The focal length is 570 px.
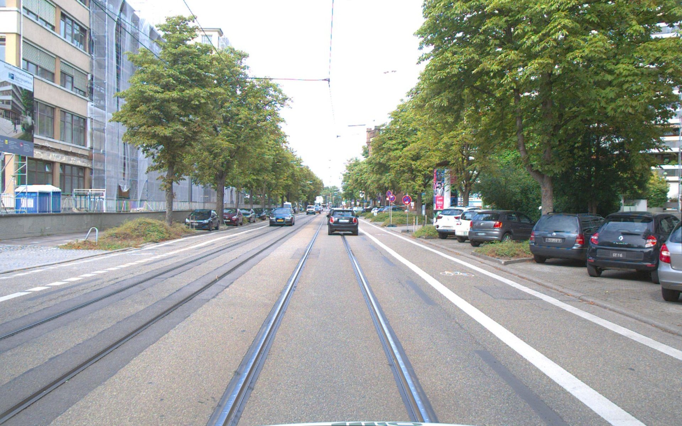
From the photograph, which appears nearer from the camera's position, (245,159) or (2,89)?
(2,89)

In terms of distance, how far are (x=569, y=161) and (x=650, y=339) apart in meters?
18.4

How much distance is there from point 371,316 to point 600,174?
68.9 feet

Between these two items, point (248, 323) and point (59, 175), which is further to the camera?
point (59, 175)

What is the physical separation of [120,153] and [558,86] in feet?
147

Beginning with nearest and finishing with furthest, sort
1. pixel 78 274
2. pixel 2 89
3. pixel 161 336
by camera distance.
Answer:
pixel 161 336, pixel 78 274, pixel 2 89

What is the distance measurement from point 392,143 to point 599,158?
2509 centimetres

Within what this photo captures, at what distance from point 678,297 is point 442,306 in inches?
175

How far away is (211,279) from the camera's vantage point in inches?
478

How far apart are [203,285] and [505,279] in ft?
21.6

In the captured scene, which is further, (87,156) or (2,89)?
(87,156)

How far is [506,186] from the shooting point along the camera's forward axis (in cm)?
3996

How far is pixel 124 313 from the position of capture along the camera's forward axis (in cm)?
819

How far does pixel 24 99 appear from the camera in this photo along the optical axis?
81.9ft

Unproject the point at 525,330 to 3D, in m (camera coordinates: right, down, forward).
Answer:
(2.32, 1.49, 7.44)

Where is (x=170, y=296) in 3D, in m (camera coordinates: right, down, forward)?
(-2.97, 1.40, 9.68)

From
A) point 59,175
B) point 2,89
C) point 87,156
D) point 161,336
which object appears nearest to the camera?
point 161,336

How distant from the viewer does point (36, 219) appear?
2470cm

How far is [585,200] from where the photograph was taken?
27.7 meters

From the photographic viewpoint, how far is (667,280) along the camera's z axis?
9627 millimetres

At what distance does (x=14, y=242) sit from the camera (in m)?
22.4

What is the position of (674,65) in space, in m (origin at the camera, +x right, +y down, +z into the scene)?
(9.33, -3.89, 16.29)

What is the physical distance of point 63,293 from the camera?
9.91 meters
